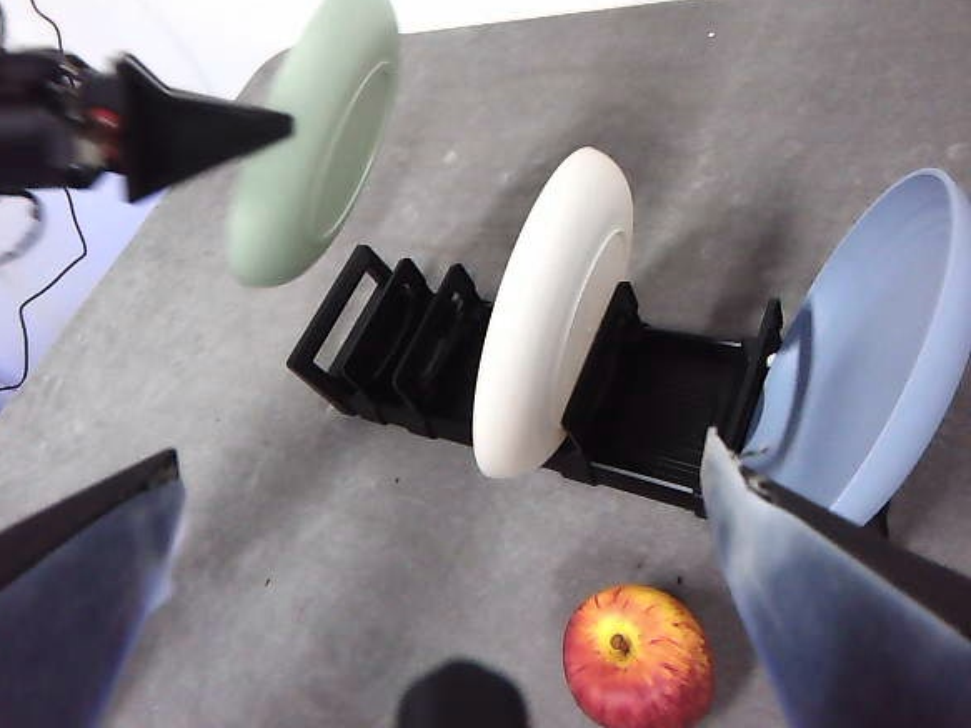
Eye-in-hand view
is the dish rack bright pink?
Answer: no, it's black
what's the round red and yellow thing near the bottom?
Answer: an apple
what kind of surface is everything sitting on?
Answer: it's all on a grey, slightly mottled flat surface.
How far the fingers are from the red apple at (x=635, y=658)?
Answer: approx 80 mm
